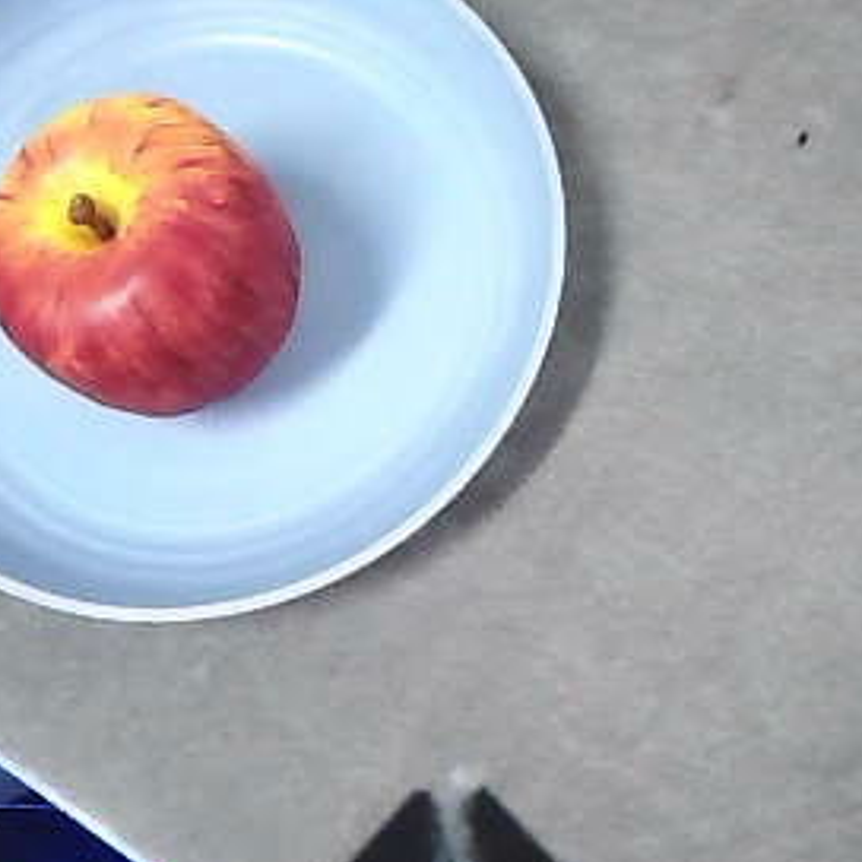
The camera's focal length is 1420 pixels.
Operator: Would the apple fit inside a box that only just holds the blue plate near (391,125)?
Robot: yes
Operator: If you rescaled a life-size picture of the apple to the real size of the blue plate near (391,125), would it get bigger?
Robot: yes
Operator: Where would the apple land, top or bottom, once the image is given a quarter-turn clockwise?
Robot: top
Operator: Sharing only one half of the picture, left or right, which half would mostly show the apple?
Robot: left
